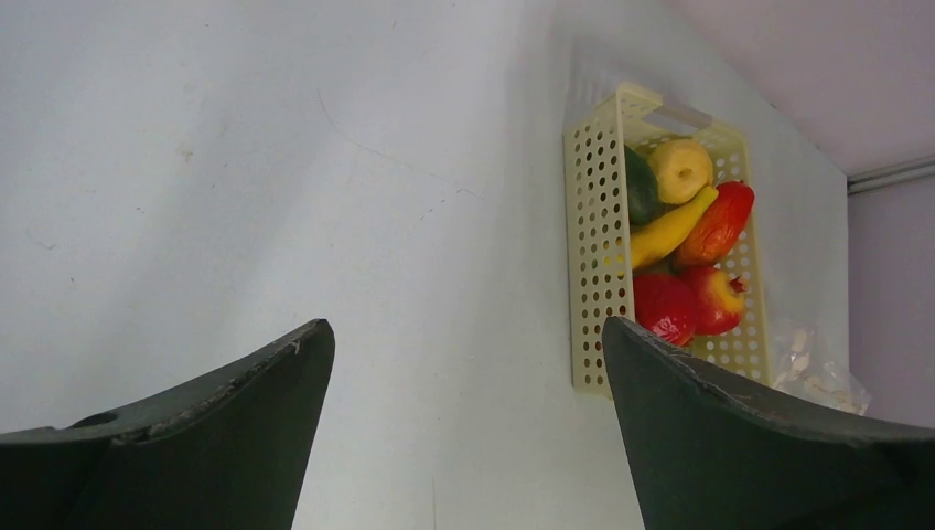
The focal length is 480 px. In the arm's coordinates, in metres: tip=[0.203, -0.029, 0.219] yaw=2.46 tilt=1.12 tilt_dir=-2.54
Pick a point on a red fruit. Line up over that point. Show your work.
Red fruit: pixel (719, 292)
Spot straight below the gripper: (315, 339)
Offset right in the image ≈ 0.372 m
Offset up in the image ≈ 0.047 m
Image right, in the arm's axes = (cos(yaw), sin(yaw)) = (cos(2.46), sin(2.46)) = (-0.777, 0.630)
Image up, in the arm's axes = (-sin(yaw), cos(yaw)) = (-0.630, -0.777)
Move = offset right * image right + offset up * image up = 0.372 * (-0.777, 0.630) + 0.047 * (-0.630, -0.777) = (-0.319, 0.198) m
Goal = tip + move = (0.203, -0.029) + (-0.319, 0.198) = (-0.116, 0.169) m
Distance to move = sqrt((-0.319)^2 + 0.198^2) = 0.375 m
Lined up to begin with (within 0.02 m)? 0.375 >= 0.02, so no
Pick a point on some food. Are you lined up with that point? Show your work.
Food: pixel (679, 160)
Spot straight below the gripper: (315, 339)
Offset right in the image ≈ 0.337 m
Offset up in the image ≈ 0.180 m
Image right, in the arm's axes = (cos(yaw), sin(yaw)) = (cos(2.46), sin(2.46)) = (-0.777, 0.630)
Image up, in the arm's axes = (-sin(yaw), cos(yaw)) = (-0.630, -0.777)
Move = offset right * image right + offset up * image up = 0.337 * (-0.777, 0.630) + 0.180 * (-0.630, -0.777) = (-0.375, 0.072) m
Goal = tip + move = (0.203, -0.029) + (-0.375, 0.072) = (-0.172, 0.043) m
Distance to move = sqrt((-0.375)^2 + 0.072^2) = 0.382 m
Lined up (within 0.02 m)? 0.382 >= 0.02, so no
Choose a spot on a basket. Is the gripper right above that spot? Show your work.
Basket: pixel (634, 120)
Spot straight below the gripper: (315, 339)
Offset right in the image ≈ 0.285 m
Offset up in the image ≈ 0.213 m
Image right, in the arm's axes = (cos(yaw), sin(yaw)) = (cos(2.46), sin(2.46)) = (-0.777, 0.630)
Image up, in the arm's axes = (-sin(yaw), cos(yaw)) = (-0.630, -0.777)
Move = offset right * image right + offset up * image up = 0.285 * (-0.777, 0.630) + 0.213 * (-0.630, -0.777) = (-0.356, 0.014) m
Goal = tip + move = (0.203, -0.029) + (-0.356, 0.014) = (-0.153, -0.015) m
Distance to move = sqrt((-0.356)^2 + 0.014^2) = 0.356 m
Lined up (within 0.02 m)? 0.356 >= 0.02, so no
